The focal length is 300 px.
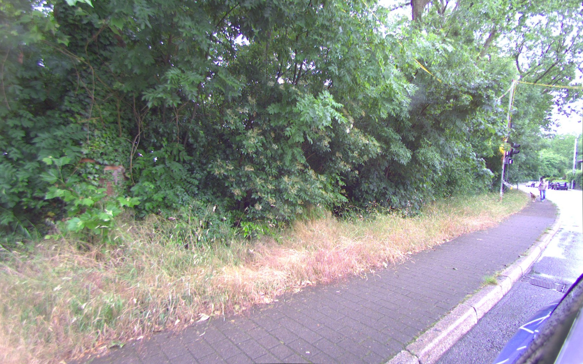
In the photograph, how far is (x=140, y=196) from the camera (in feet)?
13.4

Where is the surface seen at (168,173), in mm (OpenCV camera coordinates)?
(-1743, -79, 4425)

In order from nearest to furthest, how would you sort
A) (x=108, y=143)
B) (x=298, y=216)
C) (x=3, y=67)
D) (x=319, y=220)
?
(x=3, y=67), (x=108, y=143), (x=298, y=216), (x=319, y=220)

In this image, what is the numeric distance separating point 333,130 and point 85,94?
438 centimetres

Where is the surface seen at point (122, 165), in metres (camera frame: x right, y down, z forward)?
(-2.28, -0.17, 4.17)

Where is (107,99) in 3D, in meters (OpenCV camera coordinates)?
(-2.40, -1.00, 4.00)

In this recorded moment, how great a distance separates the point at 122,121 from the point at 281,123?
219cm

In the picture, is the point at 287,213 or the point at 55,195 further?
the point at 287,213

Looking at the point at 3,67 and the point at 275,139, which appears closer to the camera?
the point at 3,67

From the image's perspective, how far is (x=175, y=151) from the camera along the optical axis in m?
4.82

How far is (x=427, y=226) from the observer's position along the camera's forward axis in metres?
7.26

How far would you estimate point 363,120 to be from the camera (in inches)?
277

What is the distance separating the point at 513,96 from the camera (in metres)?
14.3

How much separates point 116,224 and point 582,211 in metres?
20.4

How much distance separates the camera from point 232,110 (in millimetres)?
4339

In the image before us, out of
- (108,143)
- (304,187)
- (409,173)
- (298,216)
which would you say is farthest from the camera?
(409,173)

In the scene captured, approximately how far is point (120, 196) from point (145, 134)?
3.92 ft

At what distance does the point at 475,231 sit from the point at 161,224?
760 centimetres

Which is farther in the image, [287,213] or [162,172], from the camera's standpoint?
[287,213]

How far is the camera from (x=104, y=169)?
155 inches

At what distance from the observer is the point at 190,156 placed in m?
4.61

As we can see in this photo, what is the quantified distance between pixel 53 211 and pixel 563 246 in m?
9.74

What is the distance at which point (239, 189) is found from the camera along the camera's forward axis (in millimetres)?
4770
